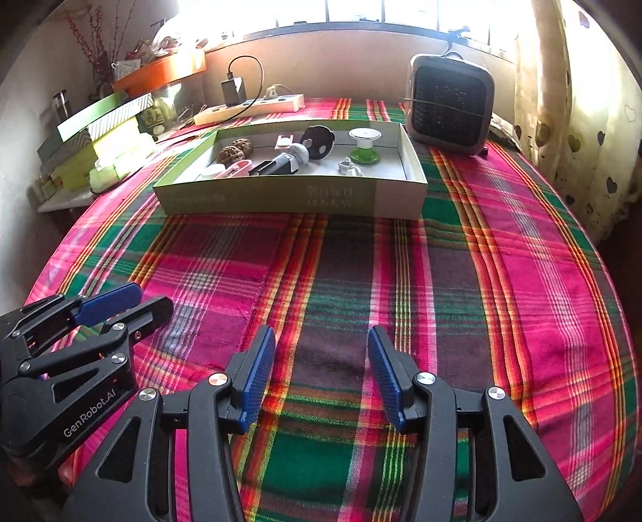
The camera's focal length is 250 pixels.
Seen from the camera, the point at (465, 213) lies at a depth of 18.8 centimeters.
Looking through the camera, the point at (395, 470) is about 8.0 centimeters away.
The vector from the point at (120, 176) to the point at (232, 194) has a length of 31.1 centimeters.
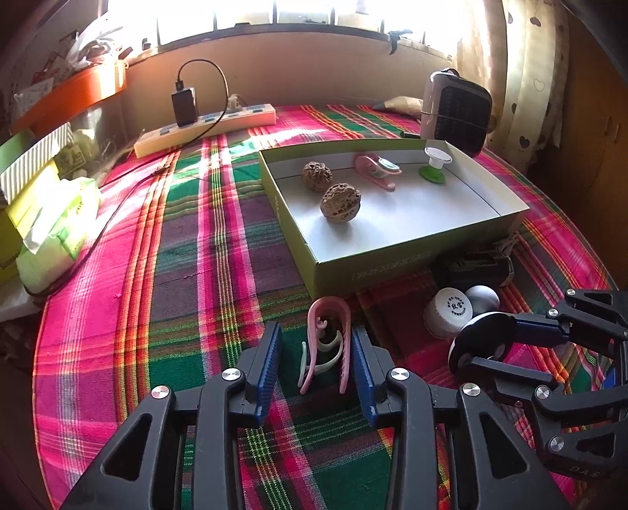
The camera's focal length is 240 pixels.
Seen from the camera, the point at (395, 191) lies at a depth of 21.9 centimeters.
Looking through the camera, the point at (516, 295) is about 14.5 centimeters away.
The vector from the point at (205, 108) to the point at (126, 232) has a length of 42.9 centimeters.
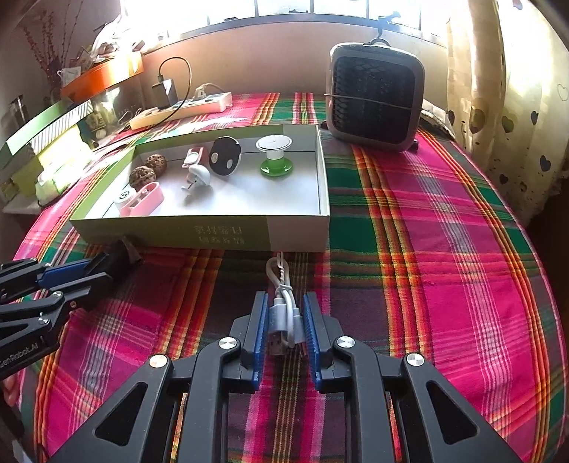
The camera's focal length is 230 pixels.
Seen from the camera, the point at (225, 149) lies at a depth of 21.8 centimeters.
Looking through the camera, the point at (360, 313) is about 12.6 centimeters away.
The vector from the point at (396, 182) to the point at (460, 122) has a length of 36.7 centimeters.
